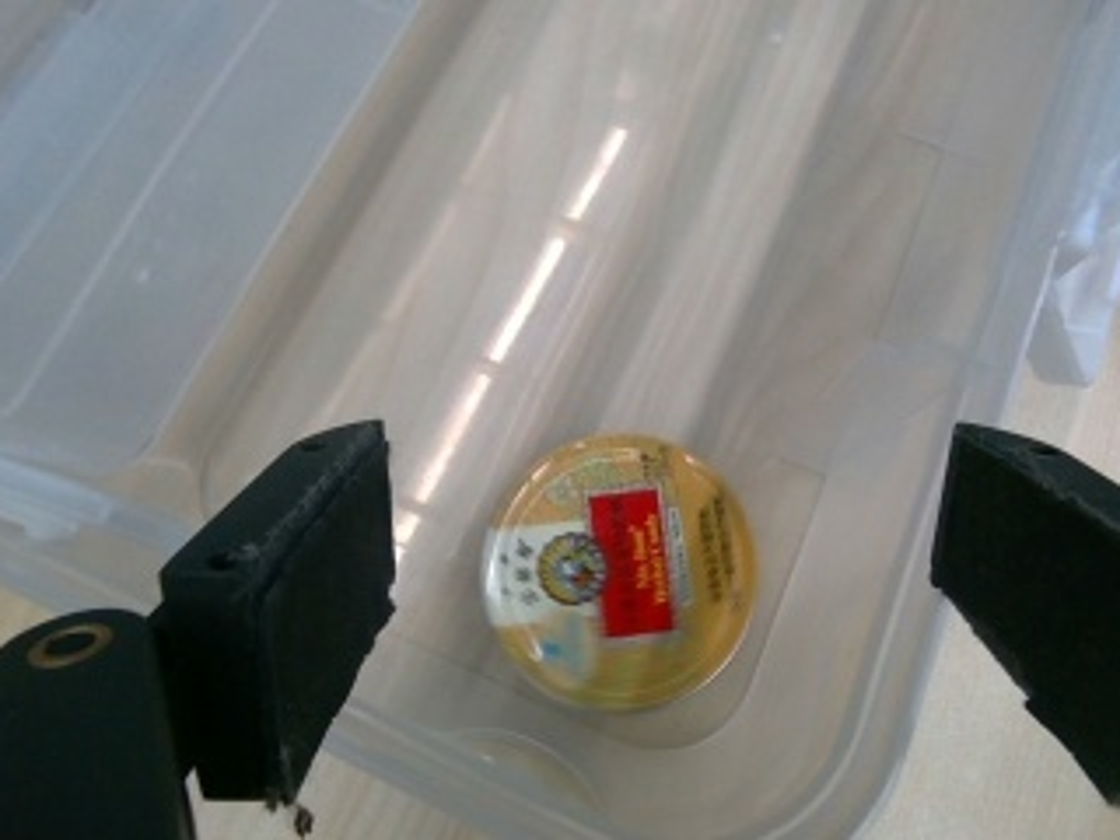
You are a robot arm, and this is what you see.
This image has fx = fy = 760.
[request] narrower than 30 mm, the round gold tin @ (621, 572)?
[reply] No
